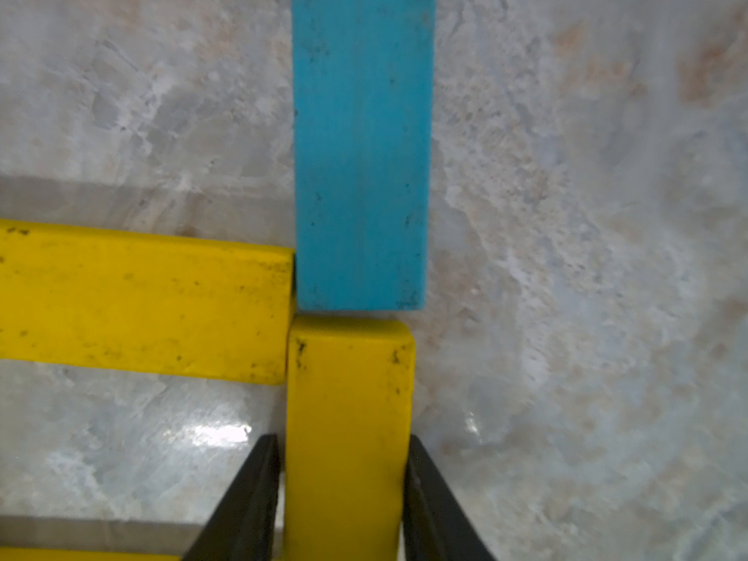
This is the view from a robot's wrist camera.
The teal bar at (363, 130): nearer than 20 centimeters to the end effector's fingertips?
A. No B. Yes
B.

